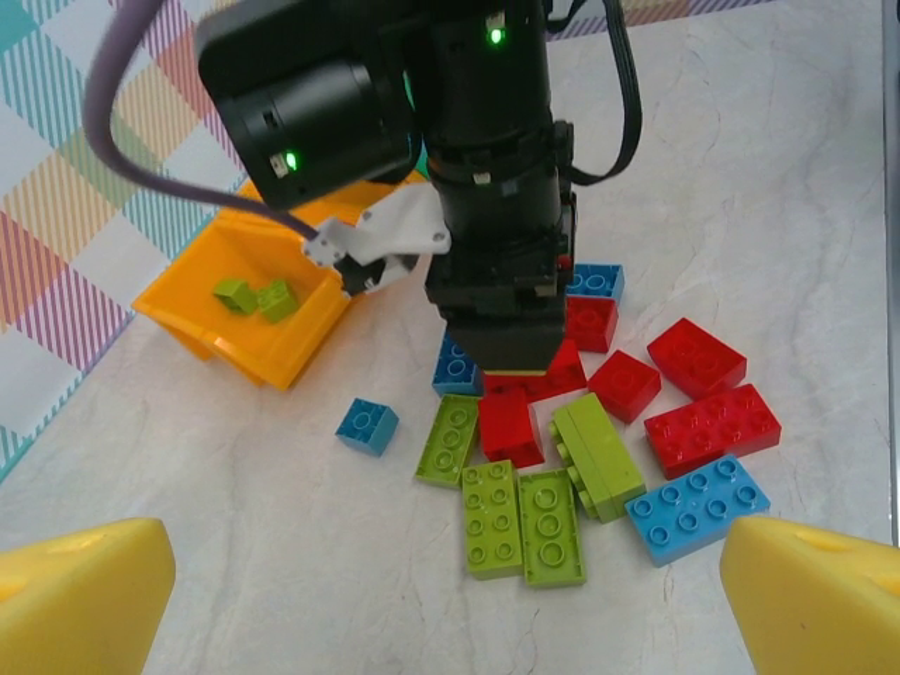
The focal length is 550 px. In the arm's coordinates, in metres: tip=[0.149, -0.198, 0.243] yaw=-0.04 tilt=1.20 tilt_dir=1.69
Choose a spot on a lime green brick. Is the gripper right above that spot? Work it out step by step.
Lime green brick: pixel (488, 484)
Going straight down, the gripper lands: below the image
Gap right in the image: about -0.053 m
Gap up in the image: about 0.117 m
Image right, in the arm's axes = (cos(yaw), sin(yaw)) = (cos(-0.04), sin(-0.04)) = (0.999, -0.040)
Image up, in the arm's axes = (-sin(yaw), cos(yaw)) = (0.040, 0.999)
Move = gap right * image right + gap up * image up = -0.053 * (0.999, -0.040) + 0.117 * (0.040, 0.999) = (-0.048, 0.119) m
Target = tip + move = (0.149, -0.198) + (-0.048, 0.119) = (0.101, -0.079) m
Distance to move = sqrt((-0.048)^2 + 0.119^2) = 0.128 m
Lined up (within 0.02 m)? 0.128 >= 0.02, so no
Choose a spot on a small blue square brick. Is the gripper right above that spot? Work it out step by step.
Small blue square brick: pixel (367, 429)
Going straight down, the gripper lands: below the image
Gap right in the image: about -0.138 m
Gap up in the image: about 0.174 m
Image right, in the arm's axes = (cos(yaw), sin(yaw)) = (cos(-0.04), sin(-0.04)) = (0.999, -0.040)
Image up, in the arm's axes = (-sin(yaw), cos(yaw)) = (0.040, 0.999)
Move = gap right * image right + gap up * image up = -0.138 * (0.999, -0.040) + 0.174 * (0.040, 0.999) = (-0.131, 0.179) m
Target = tip + move = (0.149, -0.198) + (-0.131, 0.179) = (0.018, -0.019) m
Distance to move = sqrt((-0.131)^2 + 0.179^2) = 0.222 m
Lined up (within 0.02 m)? 0.222 >= 0.02, so no
